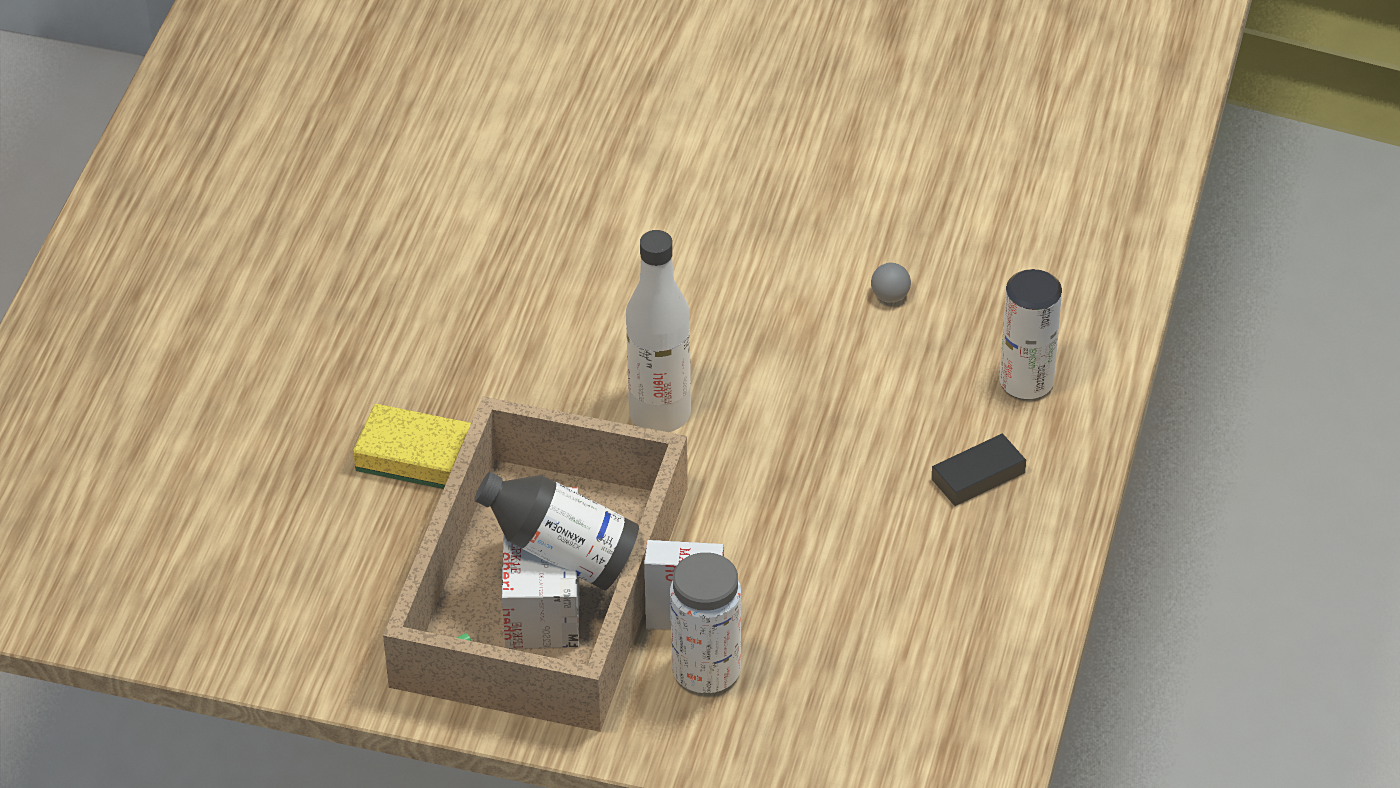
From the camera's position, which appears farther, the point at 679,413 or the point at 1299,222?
the point at 1299,222

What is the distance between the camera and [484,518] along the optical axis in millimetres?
3605

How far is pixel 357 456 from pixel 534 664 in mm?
349

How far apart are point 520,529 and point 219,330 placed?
49.7cm

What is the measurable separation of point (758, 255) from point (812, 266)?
0.184 ft

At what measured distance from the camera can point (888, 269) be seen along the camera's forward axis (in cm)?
377.3

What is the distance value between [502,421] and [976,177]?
61.3 cm

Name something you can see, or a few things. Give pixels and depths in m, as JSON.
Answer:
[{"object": "box", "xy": [978, 469], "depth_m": 3.619}, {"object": "bottle", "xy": [658, 341], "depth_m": 3.586}]

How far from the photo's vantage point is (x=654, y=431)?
3.581 metres

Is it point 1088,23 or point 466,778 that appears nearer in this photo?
point 1088,23

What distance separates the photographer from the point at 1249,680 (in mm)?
4477

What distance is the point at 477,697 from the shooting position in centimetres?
344.7

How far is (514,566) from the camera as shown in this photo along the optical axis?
3.468 meters

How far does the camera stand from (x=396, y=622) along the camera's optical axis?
11.243 feet

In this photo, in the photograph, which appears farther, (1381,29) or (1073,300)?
(1381,29)

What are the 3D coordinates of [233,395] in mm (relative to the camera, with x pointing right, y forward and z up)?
(-453, 3718, -1)

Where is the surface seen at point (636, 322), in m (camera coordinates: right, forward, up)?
(-0.059, 3.582, 0.067)

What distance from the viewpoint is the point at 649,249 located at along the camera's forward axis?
11.561 feet
